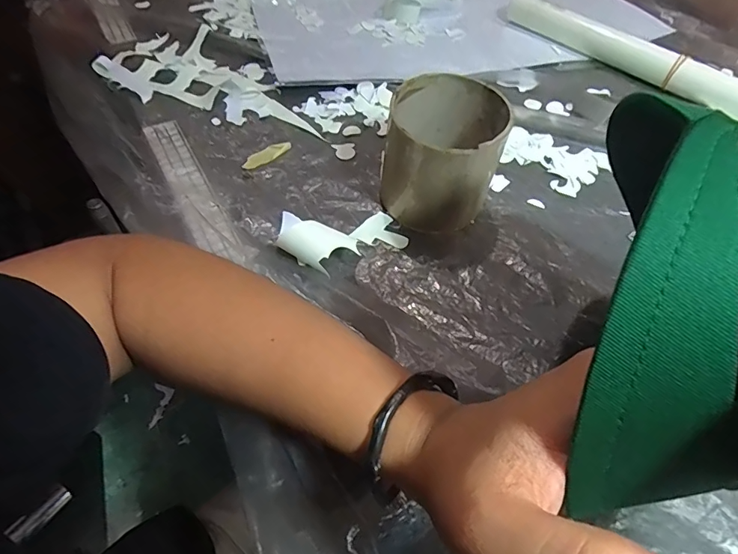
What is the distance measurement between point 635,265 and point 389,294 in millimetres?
222

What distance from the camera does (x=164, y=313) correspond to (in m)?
0.24

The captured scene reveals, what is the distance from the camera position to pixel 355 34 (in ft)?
1.83

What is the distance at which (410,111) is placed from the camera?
0.36 metres

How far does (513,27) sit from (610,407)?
0.60 metres

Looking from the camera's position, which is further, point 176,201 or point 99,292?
point 176,201

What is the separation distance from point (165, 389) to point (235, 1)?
91.6cm

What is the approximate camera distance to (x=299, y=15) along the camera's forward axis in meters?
0.57

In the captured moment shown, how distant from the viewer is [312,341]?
223 mm

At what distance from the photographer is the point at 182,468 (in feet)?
3.47

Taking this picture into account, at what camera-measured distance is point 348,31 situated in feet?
1.83

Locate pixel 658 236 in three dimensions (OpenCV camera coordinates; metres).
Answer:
(0.075, -0.011, 0.117)

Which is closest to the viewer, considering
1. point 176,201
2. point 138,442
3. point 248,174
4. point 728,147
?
point 728,147

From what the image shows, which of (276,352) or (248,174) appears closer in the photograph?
(276,352)

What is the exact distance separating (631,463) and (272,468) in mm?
212

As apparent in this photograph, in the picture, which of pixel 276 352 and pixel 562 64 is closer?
pixel 276 352

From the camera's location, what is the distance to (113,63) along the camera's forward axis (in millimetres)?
503

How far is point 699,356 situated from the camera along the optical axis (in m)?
0.12

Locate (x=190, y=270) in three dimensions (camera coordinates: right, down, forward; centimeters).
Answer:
(-10.1, -0.4, 25.5)

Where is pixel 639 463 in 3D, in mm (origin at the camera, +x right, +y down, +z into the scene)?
(83, 57, 138)

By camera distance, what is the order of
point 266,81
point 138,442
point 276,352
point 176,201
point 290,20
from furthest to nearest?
point 138,442 → point 290,20 → point 266,81 → point 176,201 → point 276,352

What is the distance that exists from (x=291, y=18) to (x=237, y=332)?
1.612 feet

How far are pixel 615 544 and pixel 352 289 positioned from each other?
0.786 ft
